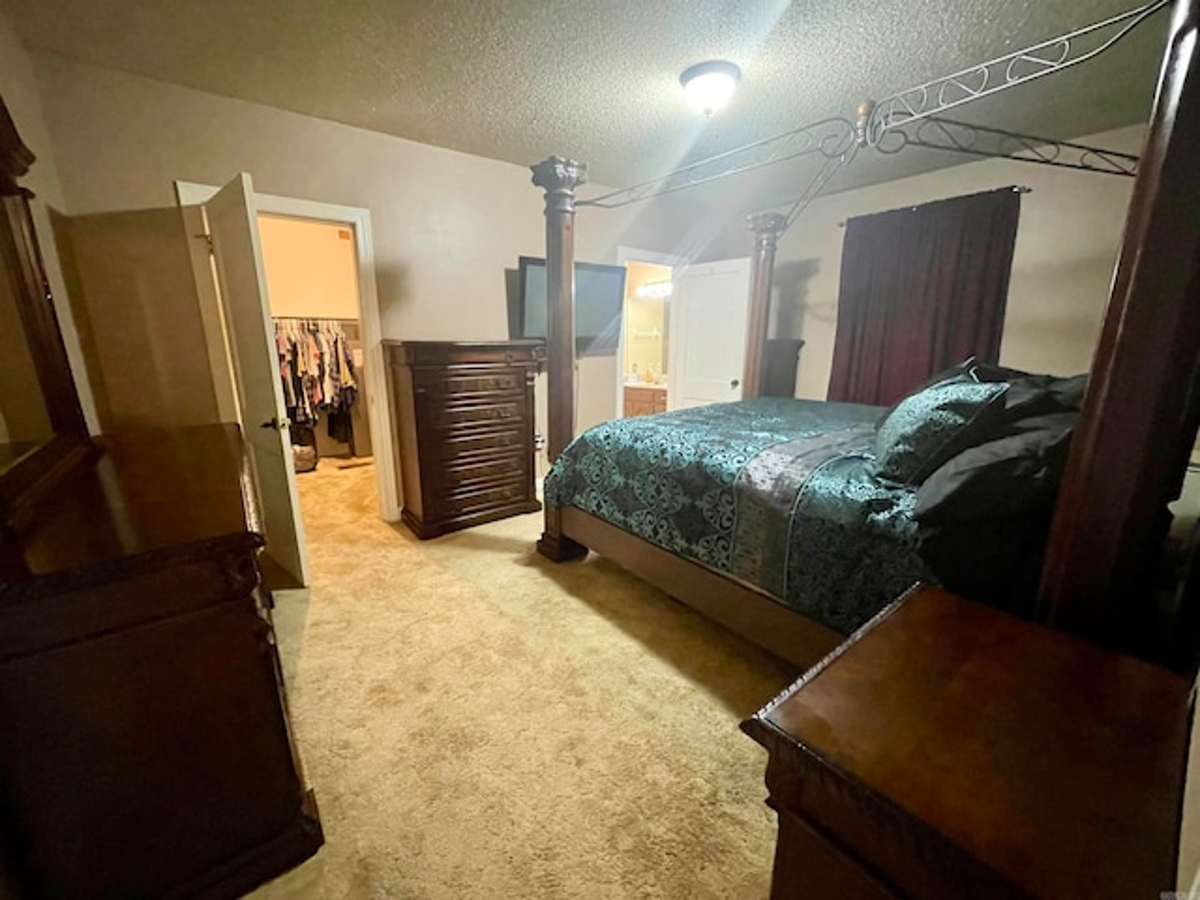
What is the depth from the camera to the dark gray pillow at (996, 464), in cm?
117.4
